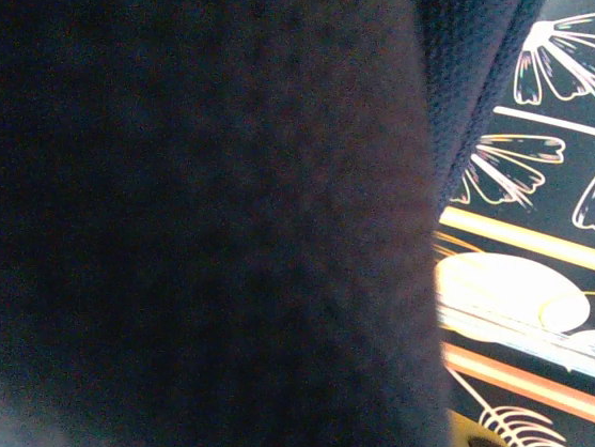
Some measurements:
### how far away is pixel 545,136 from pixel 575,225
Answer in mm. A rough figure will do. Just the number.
149

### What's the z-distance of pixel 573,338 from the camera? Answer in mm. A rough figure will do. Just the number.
715

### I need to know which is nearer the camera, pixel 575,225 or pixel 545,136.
pixel 545,136

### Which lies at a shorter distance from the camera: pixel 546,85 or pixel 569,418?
pixel 546,85

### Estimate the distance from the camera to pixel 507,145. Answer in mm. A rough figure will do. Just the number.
464

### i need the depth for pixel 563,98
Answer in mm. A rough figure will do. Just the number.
395

